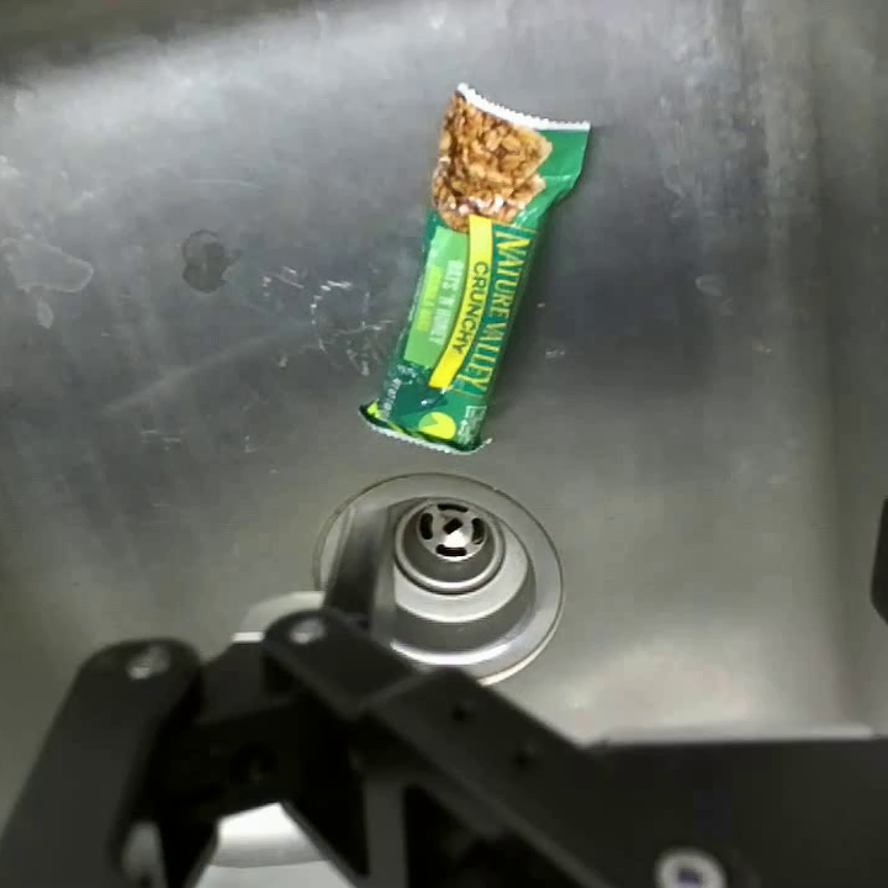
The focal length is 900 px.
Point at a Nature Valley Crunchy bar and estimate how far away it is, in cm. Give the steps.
Location: (508, 164)
Opposite edges: (419, 441), (521, 114)
Apparent size = √((521 − 419)² + (441 − 114)²) = 343 px
True size ≈ 12.7 cm
Depth = focal length × true size / apparent size = 900 × 12.7 / 343 = 33.3 cm
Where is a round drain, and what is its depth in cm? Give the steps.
Location: (470, 553)
Opposite edges: (362, 493), (539, 649)
Apparent size = √((539 − 362)² + (649 − 493)²) = 236 px
True size ≈ 11.4 cm
Depth = focal length × true size / apparent size = 900 × 11.4 / 236 = 43.5 cm
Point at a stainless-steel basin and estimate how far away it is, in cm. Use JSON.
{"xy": [47, 220], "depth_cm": 35.2}
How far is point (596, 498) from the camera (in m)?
0.386
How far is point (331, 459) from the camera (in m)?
0.390
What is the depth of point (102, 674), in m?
0.106
